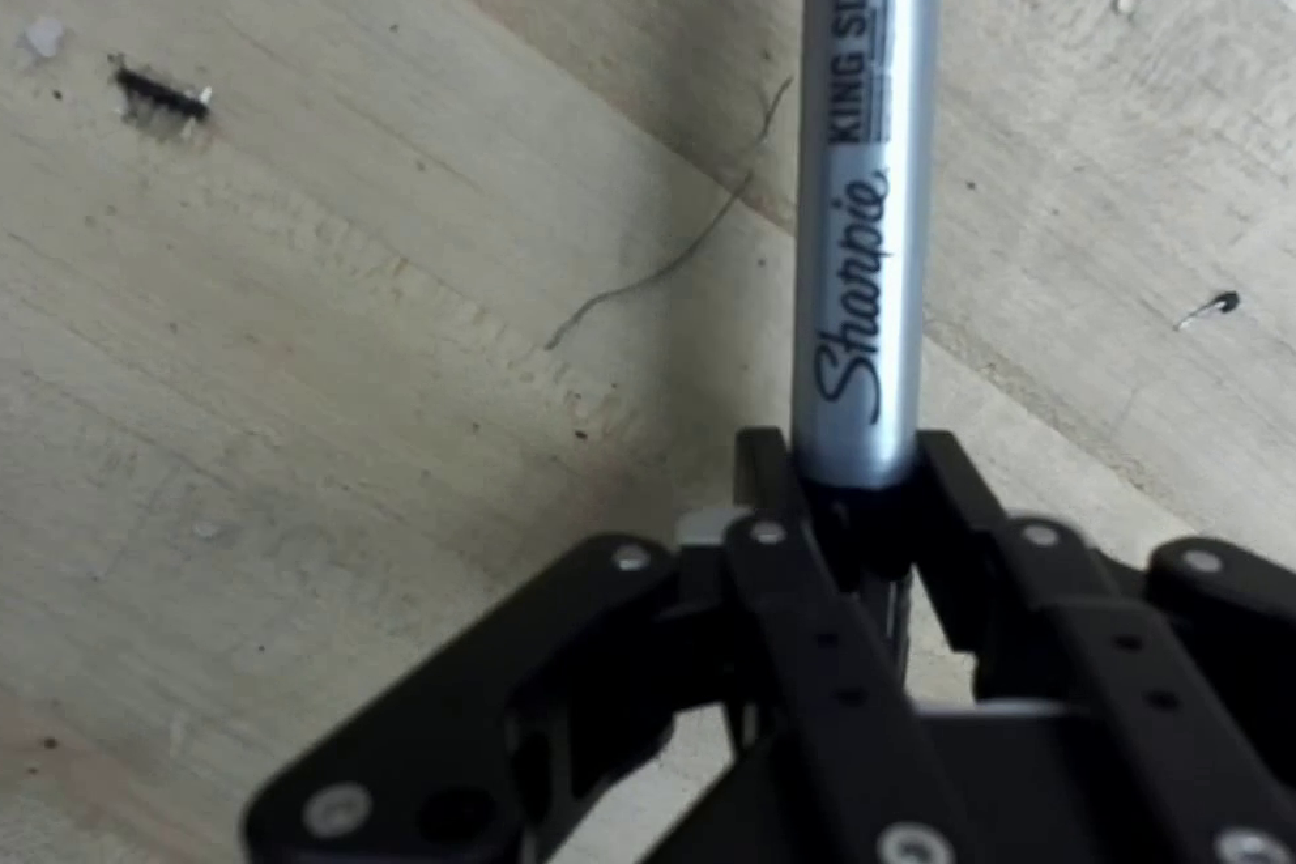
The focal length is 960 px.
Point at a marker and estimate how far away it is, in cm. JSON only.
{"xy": [861, 235], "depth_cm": 14.6}
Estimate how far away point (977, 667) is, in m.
0.13
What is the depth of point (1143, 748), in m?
0.08
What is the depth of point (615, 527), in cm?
19.8
